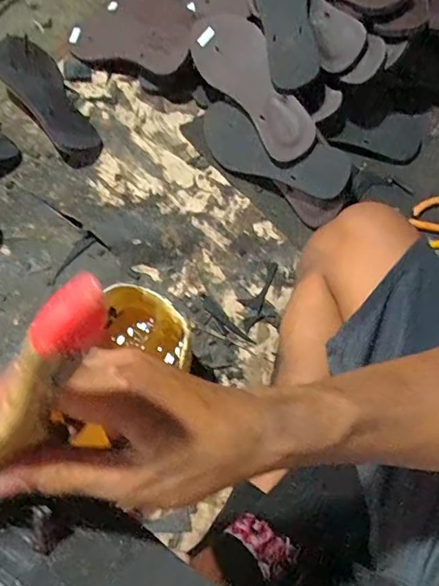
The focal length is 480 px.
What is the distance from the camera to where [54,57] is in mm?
775

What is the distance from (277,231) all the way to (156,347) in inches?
9.53

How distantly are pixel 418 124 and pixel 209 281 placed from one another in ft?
1.240

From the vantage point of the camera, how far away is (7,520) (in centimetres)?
24.0

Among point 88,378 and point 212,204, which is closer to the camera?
point 88,378

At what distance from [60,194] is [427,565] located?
0.608 metres

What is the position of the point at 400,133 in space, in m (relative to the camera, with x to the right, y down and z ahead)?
(0.258, -0.226, 0.690)

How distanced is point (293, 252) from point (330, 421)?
42.0cm

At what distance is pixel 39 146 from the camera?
0.719 m

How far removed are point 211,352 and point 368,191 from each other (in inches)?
12.31

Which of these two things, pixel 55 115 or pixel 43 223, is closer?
pixel 43 223

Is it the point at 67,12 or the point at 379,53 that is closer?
the point at 379,53

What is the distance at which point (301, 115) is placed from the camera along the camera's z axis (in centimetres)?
64.0

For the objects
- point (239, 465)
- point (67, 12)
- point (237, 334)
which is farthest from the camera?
point (67, 12)

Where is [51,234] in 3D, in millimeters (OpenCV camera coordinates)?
(-227, -79, 652)

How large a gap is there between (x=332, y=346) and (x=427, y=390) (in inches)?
6.64

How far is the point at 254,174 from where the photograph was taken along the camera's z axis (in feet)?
2.212

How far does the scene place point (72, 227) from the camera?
653mm

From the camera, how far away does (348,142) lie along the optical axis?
696mm

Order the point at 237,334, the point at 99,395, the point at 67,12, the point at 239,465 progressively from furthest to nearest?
1. the point at 67,12
2. the point at 237,334
3. the point at 239,465
4. the point at 99,395

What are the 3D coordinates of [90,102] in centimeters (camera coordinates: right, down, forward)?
(-19.8, -29.0, 74.1)

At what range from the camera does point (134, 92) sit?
0.754 meters

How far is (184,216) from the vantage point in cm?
66.8
